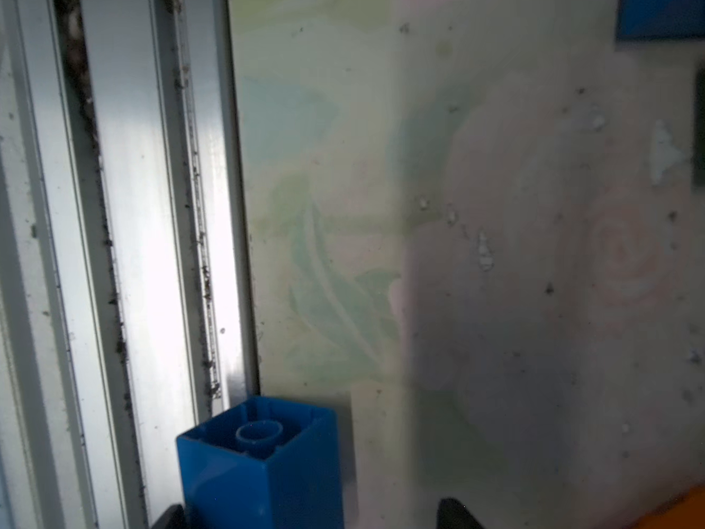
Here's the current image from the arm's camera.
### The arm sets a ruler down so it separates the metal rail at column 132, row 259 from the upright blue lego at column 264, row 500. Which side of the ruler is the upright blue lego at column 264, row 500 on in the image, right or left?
right

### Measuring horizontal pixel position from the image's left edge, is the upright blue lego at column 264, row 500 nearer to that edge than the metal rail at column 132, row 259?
no

